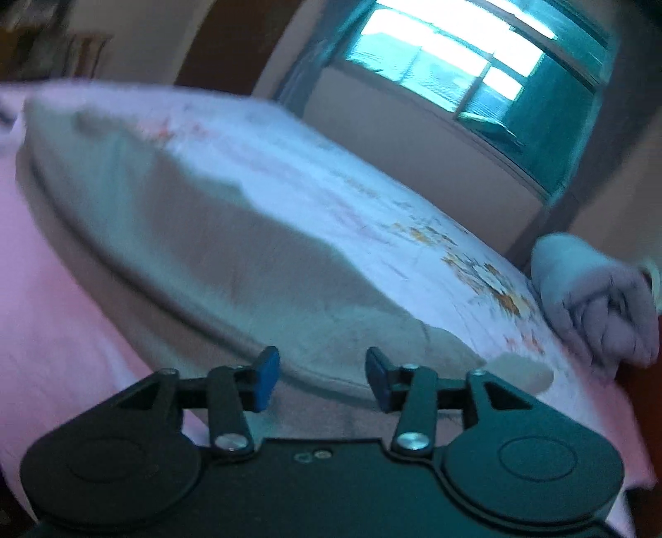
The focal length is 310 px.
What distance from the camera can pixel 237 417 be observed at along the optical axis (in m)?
0.07

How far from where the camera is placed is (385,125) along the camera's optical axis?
5.151ft

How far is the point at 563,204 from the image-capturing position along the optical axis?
1319 mm

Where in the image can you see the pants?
(232, 265)

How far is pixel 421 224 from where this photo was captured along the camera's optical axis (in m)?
0.80

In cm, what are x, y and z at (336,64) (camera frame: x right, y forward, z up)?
(5.7, 153.0, 132.4)

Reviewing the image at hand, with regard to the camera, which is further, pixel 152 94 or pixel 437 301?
pixel 152 94

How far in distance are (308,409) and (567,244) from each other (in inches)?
45.90

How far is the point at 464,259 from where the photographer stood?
0.77 metres

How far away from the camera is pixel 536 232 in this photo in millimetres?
1444

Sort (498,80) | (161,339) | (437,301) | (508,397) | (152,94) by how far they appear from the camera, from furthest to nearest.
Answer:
(498,80) → (152,94) → (437,301) → (161,339) → (508,397)

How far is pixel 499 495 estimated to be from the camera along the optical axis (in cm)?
3.8

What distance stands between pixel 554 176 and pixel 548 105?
47.0cm

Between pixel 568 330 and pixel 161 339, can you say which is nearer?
pixel 161 339

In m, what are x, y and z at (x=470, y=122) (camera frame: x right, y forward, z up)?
(0.903, 1.604, 1.013)

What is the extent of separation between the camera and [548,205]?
1.40 metres

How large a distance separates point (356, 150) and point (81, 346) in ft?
5.76

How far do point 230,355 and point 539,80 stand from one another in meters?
2.21
